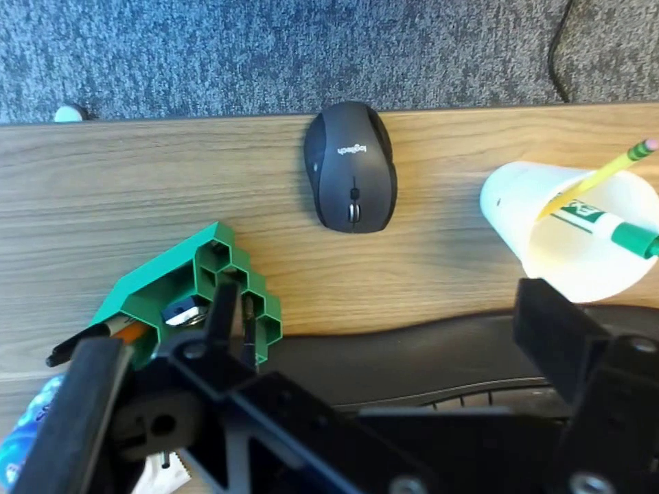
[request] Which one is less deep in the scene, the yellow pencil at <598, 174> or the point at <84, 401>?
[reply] I'd say the point at <84, 401>.
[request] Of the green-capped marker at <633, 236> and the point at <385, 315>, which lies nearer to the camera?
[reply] The green-capped marker at <633, 236> is the nearer one.
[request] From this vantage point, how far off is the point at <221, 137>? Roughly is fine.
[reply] The depth is 16 in.
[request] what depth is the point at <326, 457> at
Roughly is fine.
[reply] Maybe 3 in.
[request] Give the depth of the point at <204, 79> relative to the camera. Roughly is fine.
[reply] 42 in, roughly.
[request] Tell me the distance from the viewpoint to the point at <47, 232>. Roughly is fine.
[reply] Close to 16 in.
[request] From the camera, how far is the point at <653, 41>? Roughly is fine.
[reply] Approximately 45 in.
